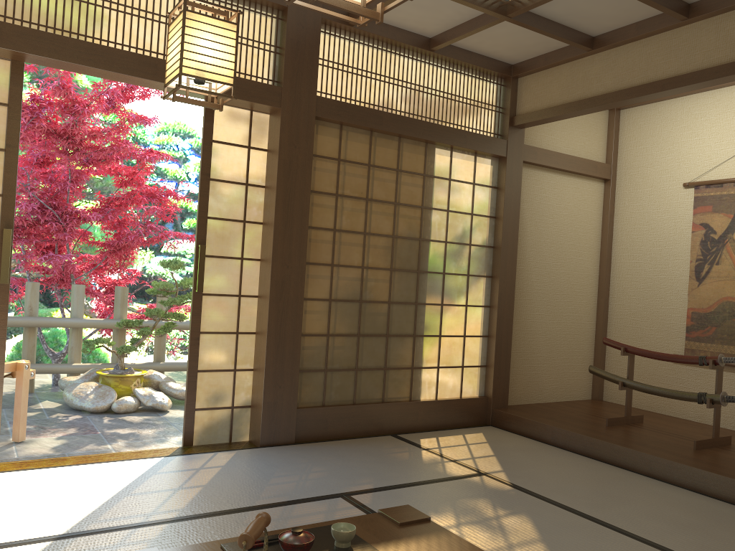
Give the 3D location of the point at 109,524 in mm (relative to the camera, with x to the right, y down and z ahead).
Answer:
(-1123, 1083, 2771)

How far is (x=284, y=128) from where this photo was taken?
4191mm

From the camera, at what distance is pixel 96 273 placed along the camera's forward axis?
24.9ft

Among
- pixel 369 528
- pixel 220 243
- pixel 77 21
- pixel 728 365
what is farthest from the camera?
pixel 728 365

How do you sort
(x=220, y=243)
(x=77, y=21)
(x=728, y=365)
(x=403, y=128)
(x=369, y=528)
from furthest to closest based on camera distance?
(x=728, y=365)
(x=403, y=128)
(x=220, y=243)
(x=77, y=21)
(x=369, y=528)

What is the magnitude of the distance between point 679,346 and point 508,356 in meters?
1.48

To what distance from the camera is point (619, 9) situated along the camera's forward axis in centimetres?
414

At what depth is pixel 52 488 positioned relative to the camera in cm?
315

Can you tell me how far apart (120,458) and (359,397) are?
1.69 m

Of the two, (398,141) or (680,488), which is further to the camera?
(398,141)

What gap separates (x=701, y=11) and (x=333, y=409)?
3.50 m

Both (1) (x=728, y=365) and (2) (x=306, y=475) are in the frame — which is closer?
(2) (x=306, y=475)

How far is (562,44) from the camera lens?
4.79 metres

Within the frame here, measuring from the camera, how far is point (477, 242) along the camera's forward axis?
17.2 ft

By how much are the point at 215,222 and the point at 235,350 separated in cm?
86

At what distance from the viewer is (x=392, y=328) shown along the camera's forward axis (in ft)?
15.8

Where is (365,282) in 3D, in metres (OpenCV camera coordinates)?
(-0.01, 0.05, 4.68)

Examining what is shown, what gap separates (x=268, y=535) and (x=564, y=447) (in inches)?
128

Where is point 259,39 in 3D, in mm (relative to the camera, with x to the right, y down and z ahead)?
(-708, -1546, 4175)

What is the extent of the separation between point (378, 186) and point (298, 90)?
0.92 m

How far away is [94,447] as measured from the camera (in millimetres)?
4286

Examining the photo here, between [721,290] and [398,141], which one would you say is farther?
[721,290]

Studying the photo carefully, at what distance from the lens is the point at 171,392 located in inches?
227
